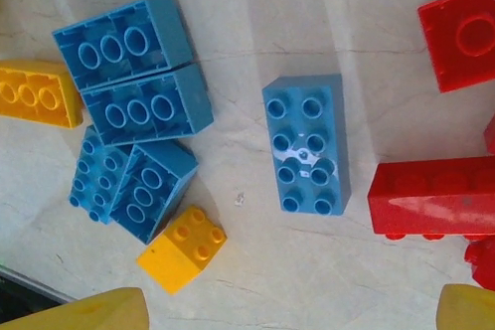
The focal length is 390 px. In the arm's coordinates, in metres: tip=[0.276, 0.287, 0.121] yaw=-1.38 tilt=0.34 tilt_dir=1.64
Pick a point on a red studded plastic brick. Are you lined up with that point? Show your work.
Red studded plastic brick: pixel (482, 195)
Where the gripper would land: (365, 144)
Error right in the image ≈ 0.048 m
Error up in the image ≈ -0.002 m
Image right, in the arm's axes = (cos(yaw), sin(yaw)) = (cos(-1.38), sin(-1.38)) = (0.190, -0.982)
Image up, in the arm's axes = (-sin(yaw), cos(yaw)) = (0.982, 0.190)
Move = error right × image right + error up × image up = 0.048 × (0.190, -0.982) + (-0.002) × (0.982, 0.190) = (0.007, -0.048) m
Target = tip + move = (0.276, 0.287) + (0.007, -0.048) = (0.283, 0.239) m
Distance to move = √(0.007² + (-0.048)²) = 0.049 m
Lined up (within 0.02 m)? 0.049 ≥ 0.02, so no
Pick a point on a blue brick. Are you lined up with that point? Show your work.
Blue brick: pixel (303, 105)
Where the gripper would land: (365, 144)
Error right in the image ≈ -0.024 m
Error up in the image ≈ 0.024 m
Image right, in the arm's axes = (cos(yaw), sin(yaw)) = (cos(-1.38), sin(-1.38)) = (0.190, -0.982)
Image up, in the arm's axes = (-sin(yaw), cos(yaw)) = (0.982, 0.190)
Move = error right × image right + error up × image up = -0.024 × (0.190, -0.982) + 0.024 × (0.982, 0.190) = (0.019, 0.028) m
Target = tip + move = (0.276, 0.287) + (0.019, 0.028) = (0.295, 0.315) m
Distance to move = √(0.019² + 0.028²) = 0.034 m
Lined up (within 0.02 m)? 0.034 ≥ 0.02, so no
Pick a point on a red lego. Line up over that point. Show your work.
Red lego: pixel (478, 28)
Where the gripper would land: (365, 144)
Error right in the image ≈ 0.037 m
Error up in the image ≈ 0.056 m
Image right, in the arm's axes = (cos(yaw), sin(yaw)) = (cos(-1.38), sin(-1.38)) = (0.190, -0.982)
Image up, in the arm's axes = (-sin(yaw), cos(yaw)) = (0.982, 0.190)
Move = error right × image right + error up × image up = 0.037 × (0.190, -0.982) + 0.056 × (0.982, 0.190) = (0.062, -0.026) m
Target = tip + move = (0.276, 0.287) + (0.062, -0.026) = (0.338, 0.261) m
Distance to move = √(0.062² + (-0.026)²) = 0.067 m
Lined up to begin with (within 0.02 m)? 0.067 ≥ 0.02, so no
